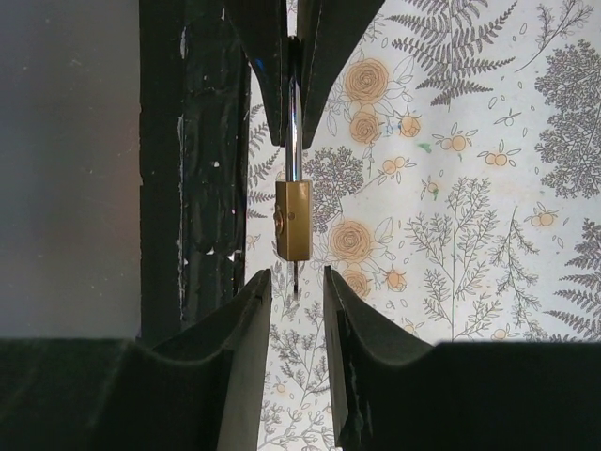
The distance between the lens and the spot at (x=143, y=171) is 41.0 centimetres.
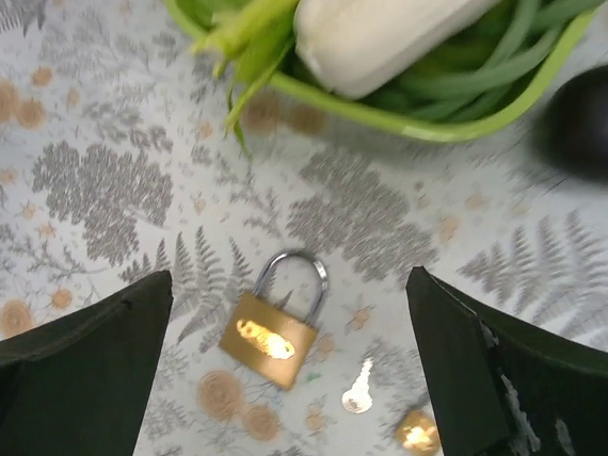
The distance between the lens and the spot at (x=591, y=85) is 24.8 centimetres.
